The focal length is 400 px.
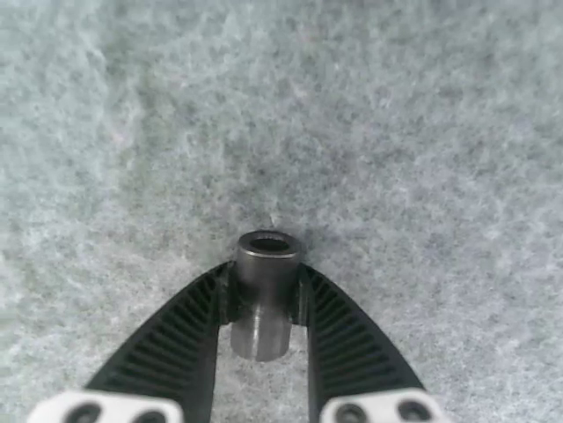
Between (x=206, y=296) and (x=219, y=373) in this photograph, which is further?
(x=219, y=373)

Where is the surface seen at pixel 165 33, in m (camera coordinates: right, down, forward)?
(-0.031, -0.044, 0.099)

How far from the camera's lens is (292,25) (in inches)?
3.84

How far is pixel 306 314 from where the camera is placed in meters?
0.11

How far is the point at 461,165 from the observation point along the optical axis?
0.359 ft

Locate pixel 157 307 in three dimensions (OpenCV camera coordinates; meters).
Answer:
(-0.042, 0.030, 0.127)

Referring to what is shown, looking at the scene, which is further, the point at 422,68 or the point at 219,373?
the point at 219,373

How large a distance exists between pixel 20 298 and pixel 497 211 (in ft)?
0.49

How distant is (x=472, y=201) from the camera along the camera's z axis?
0.11 m

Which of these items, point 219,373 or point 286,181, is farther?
point 219,373

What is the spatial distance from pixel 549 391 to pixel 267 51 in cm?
14.5

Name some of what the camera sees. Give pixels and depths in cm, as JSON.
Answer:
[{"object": "sleeve", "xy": [268, 250], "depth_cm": 10.6}]

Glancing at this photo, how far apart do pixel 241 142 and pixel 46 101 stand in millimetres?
53

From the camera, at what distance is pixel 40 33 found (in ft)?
0.33

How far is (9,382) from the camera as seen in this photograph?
138 millimetres

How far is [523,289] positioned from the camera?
4.83 inches

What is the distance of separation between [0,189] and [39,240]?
0.02 metres

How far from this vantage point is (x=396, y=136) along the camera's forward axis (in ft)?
0.35
